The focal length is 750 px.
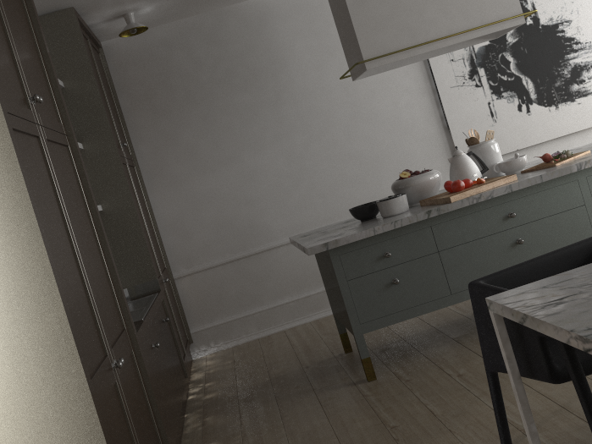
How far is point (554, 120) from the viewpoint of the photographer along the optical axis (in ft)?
18.5

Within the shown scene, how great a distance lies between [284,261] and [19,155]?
361 centimetres

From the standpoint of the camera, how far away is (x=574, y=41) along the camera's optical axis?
5630mm

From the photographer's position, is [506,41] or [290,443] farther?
[506,41]

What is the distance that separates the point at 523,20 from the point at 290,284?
2.50 meters

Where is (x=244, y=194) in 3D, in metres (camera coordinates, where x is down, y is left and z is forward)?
(-0.20, 0.38, 5.45)

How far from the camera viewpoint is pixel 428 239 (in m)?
3.70

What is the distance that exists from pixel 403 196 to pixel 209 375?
6.06 feet

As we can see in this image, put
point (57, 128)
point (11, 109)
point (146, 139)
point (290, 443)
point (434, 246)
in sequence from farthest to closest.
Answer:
point (146, 139), point (434, 246), point (290, 443), point (57, 128), point (11, 109)

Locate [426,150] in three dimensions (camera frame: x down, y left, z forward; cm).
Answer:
(-54, -97, 558)

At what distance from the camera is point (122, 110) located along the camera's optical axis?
534cm

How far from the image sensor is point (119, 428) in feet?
7.75

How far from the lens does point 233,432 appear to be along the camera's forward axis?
3557mm

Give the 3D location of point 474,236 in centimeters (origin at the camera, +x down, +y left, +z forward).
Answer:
(7, -88, 372)

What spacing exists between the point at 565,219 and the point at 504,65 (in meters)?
2.15

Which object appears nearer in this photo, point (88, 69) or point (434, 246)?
point (434, 246)

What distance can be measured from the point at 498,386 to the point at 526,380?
680 mm

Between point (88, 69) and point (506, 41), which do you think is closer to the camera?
point (88, 69)

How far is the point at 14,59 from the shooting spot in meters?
2.40

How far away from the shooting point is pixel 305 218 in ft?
18.1

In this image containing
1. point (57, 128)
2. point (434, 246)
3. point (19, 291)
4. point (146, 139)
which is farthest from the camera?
point (146, 139)

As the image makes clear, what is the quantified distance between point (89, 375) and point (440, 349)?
88.8 inches

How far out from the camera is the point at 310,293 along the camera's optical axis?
552 centimetres
